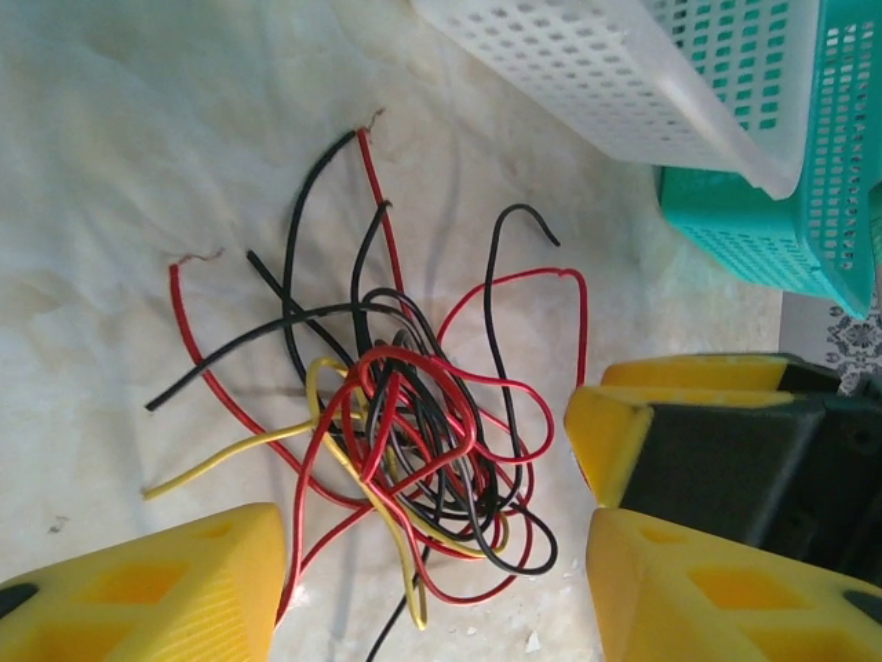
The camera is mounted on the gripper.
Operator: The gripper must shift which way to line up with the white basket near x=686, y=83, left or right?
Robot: From what I can see, right.
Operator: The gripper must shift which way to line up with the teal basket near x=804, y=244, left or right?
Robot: From what I can see, right.
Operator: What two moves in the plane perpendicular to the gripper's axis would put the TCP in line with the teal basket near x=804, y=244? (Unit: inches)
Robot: The in-plane displacement from the gripper axis to the teal basket near x=804, y=244 amounts to 9 in to the right and 1 in down.
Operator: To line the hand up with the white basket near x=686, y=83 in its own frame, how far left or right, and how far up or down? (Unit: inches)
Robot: Move the gripper 4 in to the right and 3 in up.
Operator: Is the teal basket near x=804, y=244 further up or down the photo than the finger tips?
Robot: In the photo, the teal basket near x=804, y=244 appears further up.
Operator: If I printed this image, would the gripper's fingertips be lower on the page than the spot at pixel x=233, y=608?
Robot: No.
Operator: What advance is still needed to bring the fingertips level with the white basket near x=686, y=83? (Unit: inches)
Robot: About 6 in.
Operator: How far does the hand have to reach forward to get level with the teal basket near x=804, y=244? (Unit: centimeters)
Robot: Roughly 25 cm ahead of the tips.
